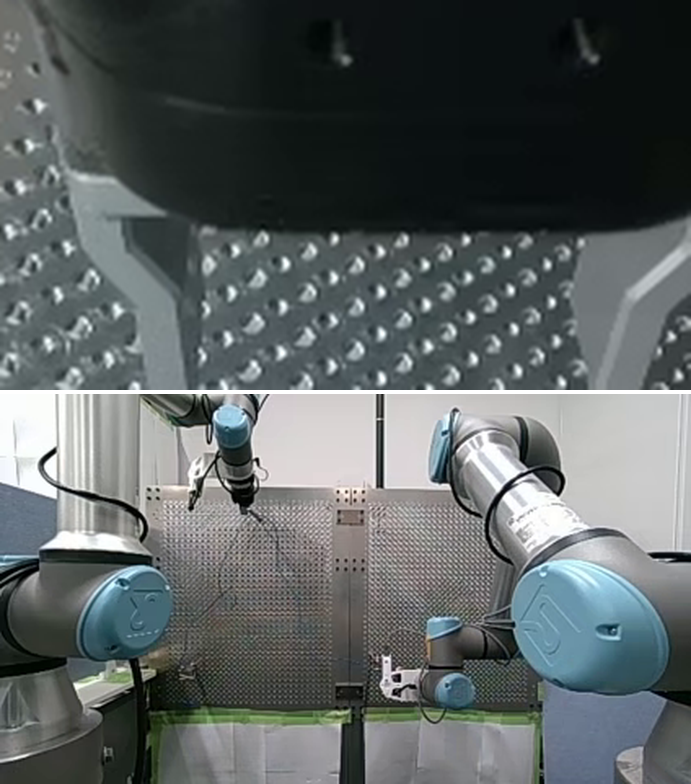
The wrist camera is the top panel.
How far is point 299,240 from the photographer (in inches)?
16.93

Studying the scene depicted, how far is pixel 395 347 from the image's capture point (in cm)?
41.8

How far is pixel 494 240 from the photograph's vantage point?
18.76 inches

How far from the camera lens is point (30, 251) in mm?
375

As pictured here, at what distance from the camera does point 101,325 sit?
0.369 metres

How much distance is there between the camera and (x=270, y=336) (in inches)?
15.59

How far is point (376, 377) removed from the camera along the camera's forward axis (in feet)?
1.337
